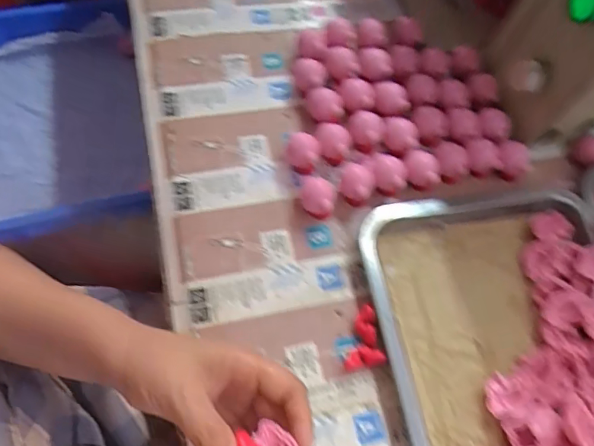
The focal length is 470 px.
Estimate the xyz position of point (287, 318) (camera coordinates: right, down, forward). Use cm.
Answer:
(-0.8, 7.4, 36.7)

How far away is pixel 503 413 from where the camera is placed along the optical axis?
1.114 feet

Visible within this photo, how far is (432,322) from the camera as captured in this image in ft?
1.232

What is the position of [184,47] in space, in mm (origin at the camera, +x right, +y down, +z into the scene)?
(-116, -180, 486)

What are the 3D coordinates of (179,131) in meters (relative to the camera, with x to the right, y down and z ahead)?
(-0.108, -0.084, 0.435)

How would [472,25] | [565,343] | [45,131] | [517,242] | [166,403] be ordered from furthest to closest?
[45,131] > [472,25] > [517,242] > [565,343] > [166,403]

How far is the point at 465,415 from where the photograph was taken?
35.1 centimetres

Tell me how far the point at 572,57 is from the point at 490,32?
9.7 cm

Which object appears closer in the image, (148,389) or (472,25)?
(148,389)

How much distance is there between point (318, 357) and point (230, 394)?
0.321ft

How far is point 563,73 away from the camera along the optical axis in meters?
0.383

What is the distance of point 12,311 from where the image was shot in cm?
31.1

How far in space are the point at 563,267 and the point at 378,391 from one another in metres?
0.184

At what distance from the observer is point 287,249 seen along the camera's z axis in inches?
15.55

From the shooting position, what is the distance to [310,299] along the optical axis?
0.377 m

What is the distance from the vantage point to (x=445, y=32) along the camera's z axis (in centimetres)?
50.9

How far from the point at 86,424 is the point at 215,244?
174mm

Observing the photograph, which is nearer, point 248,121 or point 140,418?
point 140,418

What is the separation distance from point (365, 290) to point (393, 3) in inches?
13.81

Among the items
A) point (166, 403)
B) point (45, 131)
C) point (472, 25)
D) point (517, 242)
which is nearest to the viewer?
point (166, 403)

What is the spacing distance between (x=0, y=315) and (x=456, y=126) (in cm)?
39.0

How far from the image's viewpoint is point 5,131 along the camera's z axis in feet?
2.516

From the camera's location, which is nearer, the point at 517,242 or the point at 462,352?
the point at 462,352
